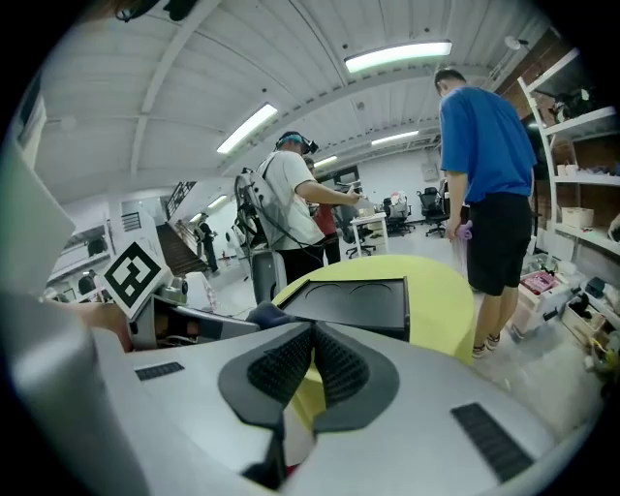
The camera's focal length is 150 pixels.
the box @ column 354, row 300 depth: 0.9 ft.
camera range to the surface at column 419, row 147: 12.5 ft.
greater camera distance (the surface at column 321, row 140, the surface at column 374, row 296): The surface at column 321, row 140.
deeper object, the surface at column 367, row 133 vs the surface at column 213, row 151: The surface at column 367, row 133.
